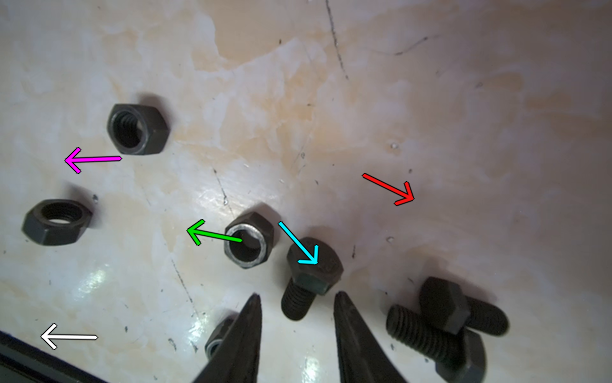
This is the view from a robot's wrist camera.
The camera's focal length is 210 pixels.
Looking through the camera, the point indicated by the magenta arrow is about 11.5 centimeters away.
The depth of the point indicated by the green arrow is 11.2 centimeters.
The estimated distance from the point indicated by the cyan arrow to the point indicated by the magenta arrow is 14.0 centimeters.
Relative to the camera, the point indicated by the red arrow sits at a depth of 9.4 centimeters.
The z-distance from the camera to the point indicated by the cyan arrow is 9.0 centimeters.
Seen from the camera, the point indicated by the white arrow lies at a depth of 14.4 centimeters.
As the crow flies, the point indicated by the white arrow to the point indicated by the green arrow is 13.9 centimeters.
